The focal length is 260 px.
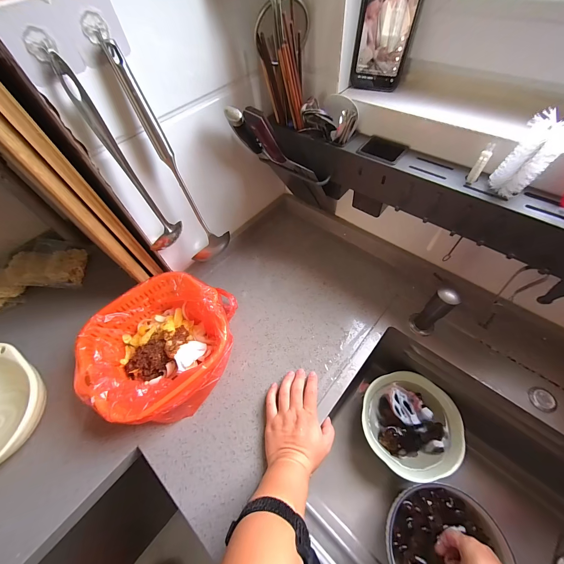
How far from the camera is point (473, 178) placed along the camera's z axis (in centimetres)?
34.9

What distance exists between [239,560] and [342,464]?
42.0 centimetres

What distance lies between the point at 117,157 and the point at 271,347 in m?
0.386

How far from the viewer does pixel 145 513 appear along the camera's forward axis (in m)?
0.996

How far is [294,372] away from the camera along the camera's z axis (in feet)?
1.518

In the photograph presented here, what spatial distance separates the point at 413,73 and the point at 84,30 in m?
0.463

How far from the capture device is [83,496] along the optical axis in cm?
39.6

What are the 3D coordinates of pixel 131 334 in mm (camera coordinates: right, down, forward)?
(-298, 105, 511)

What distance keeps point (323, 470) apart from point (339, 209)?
583mm

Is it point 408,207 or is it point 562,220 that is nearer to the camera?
point 562,220

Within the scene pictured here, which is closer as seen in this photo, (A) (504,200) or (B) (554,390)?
(A) (504,200)

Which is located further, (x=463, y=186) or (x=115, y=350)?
(x=115, y=350)

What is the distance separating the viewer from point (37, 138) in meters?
0.307

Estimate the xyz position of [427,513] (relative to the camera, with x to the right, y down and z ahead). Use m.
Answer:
(0.257, 0.410, 0.455)

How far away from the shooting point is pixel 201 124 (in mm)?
418

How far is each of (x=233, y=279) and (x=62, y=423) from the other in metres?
0.404

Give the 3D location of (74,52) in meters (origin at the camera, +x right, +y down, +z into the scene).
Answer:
(-0.223, -0.246, 0.277)

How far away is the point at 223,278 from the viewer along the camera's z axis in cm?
60.4

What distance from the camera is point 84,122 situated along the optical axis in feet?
1.031

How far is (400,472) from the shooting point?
1.530 feet

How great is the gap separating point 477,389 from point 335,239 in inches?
16.00

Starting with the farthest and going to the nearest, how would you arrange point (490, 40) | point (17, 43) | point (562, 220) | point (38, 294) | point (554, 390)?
1. point (38, 294)
2. point (554, 390)
3. point (490, 40)
4. point (562, 220)
5. point (17, 43)

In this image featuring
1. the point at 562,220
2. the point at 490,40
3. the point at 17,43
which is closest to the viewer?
the point at 17,43
